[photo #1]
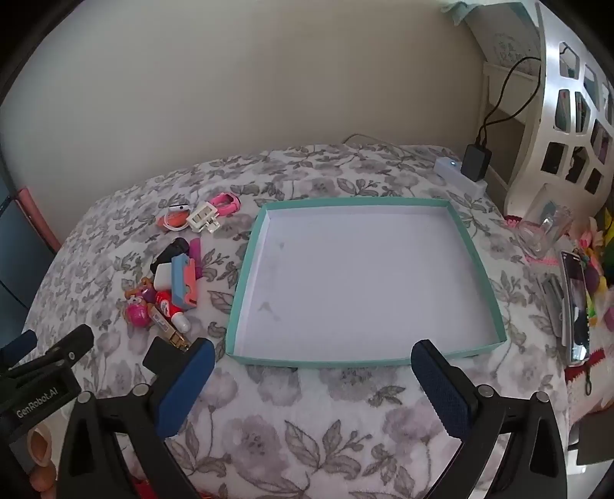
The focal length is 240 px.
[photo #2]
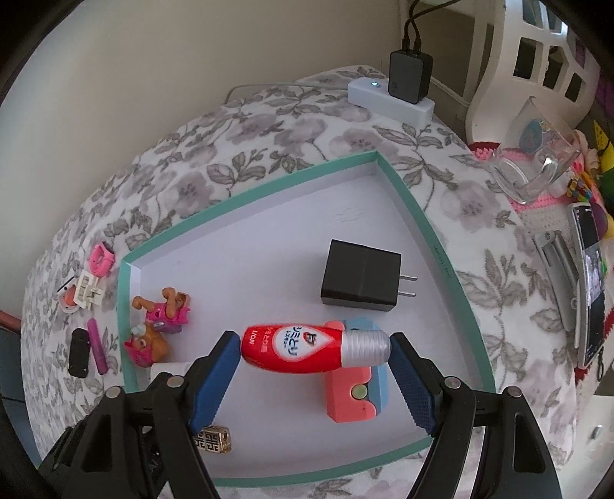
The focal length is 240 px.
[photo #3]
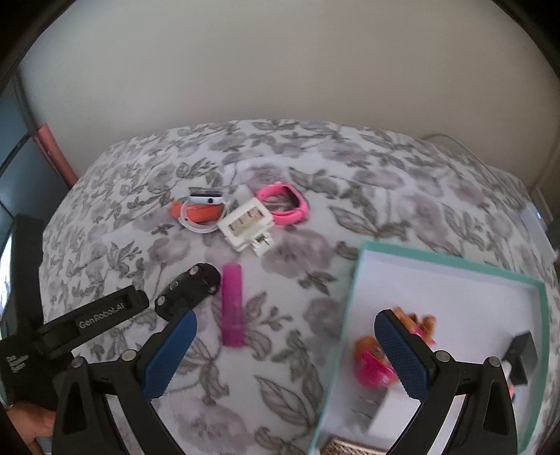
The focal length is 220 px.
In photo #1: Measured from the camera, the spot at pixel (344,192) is 392 mm away.
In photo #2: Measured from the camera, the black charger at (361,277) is 154 mm away.
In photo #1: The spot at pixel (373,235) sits 320 mm from the camera.
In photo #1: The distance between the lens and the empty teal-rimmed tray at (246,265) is 281 mm.
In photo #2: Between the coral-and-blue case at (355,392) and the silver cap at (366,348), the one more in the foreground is the silver cap.
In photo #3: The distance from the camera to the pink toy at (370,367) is 122 mm.
